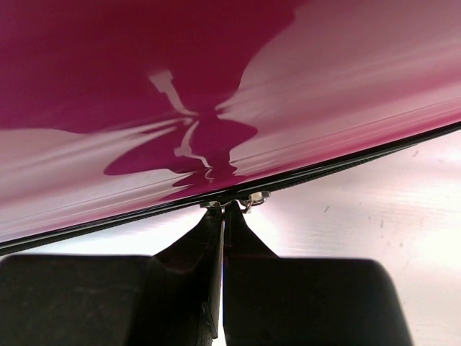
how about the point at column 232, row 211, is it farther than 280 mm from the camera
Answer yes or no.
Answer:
no
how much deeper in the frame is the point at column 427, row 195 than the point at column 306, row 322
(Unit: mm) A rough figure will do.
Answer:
205
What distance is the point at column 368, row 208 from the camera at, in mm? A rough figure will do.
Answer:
236
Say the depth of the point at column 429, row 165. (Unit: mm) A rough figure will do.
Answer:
235
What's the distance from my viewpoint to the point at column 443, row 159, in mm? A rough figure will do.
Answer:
234
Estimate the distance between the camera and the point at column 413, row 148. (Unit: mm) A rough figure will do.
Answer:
236
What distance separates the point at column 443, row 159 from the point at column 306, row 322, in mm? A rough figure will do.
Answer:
265
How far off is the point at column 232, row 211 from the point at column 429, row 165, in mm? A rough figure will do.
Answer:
198
